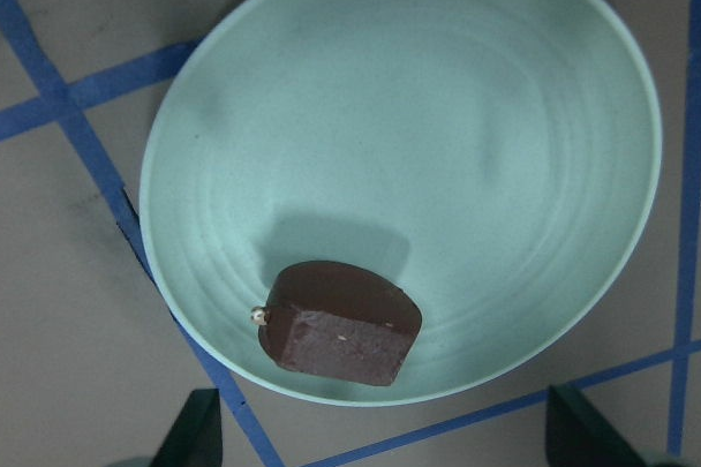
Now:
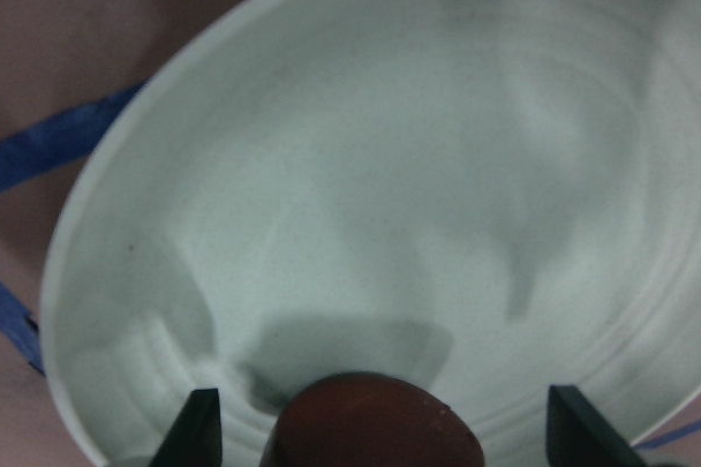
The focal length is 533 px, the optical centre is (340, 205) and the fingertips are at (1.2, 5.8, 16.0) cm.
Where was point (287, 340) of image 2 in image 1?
[289, 228]
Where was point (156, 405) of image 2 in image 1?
[197, 261]
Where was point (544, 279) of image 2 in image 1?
[476, 204]
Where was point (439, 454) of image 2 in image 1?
[389, 307]
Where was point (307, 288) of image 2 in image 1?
[306, 187]
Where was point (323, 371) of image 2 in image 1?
[313, 258]
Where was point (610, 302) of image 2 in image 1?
[529, 231]
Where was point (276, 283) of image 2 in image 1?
[285, 180]
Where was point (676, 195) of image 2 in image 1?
[568, 146]
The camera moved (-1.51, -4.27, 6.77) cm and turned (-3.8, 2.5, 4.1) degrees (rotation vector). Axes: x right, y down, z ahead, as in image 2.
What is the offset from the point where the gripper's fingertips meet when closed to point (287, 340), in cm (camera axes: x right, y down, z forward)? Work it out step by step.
Same point in image 1: (289, 228)
Lens distortion: small
Without the rotation = (289, 228) rotated by (3.8, -2.5, -4.1) degrees = (266, 197)
Disparity in y = 197 - 340 = -143 px
Pixels from centre = 197 - 205 = -8 px
Depth = (focal length * move down - pixels from centre * move ahead) / disparity = (533 * (-4.27) - (-8) * 6.77) / (-143) = (-2275.91 - (-54.16)) / (-143) = -2221.75 / (-143) = 15.5 cm
Right of the camera = (x - centre x) * depth / focal length = (287 - 340) * 15.5 / 533 = -1.5 cm
Down from the camera = (y - centre y) * depth / focal length = (340 - 205) * 15.5 / 533 = 3.9 cm
From the fingertips = (right, down, depth) - fingertips = (-1.5, 3.9, 15.5) - (1.2, 5.8, 16.0) = (-2.7, -1.9, -0.5) cm
Between the fingers? no
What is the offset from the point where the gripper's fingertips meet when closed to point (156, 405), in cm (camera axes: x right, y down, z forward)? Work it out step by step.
Same point in image 1: (197, 261)
Lens distortion: small
Without the rotation = (197, 261) rotated by (3.8, -2.5, -4.1) degrees = (176, 237)
Disparity in y = 237 - 405 = -168 px
Pixels from centre = 237 - 205 = 32 px
Depth = (focal length * move down - pixels from centre * move ahead) / disparity = (533 * (-4.27) - 32 * 6.77) / (-168) = (-2275.91 - 216.64) / (-168) = -2492.55 / (-168) = 14.8 cm
Right of the camera = (x - centre x) * depth / focal length = (156 - 340) * 14.8 / 533 = -5.1 cm
Down from the camera = (y - centre y) * depth / focal length = (405 - 205) * 14.8 / 533 = 5.6 cm
From the fingertips = (right, down, depth) - fingertips = (-5.1, 5.6, 14.8) - (1.2, 5.8, 16.0) = (-6.3, -0.2, -1.2) cm
Between the fingers? no
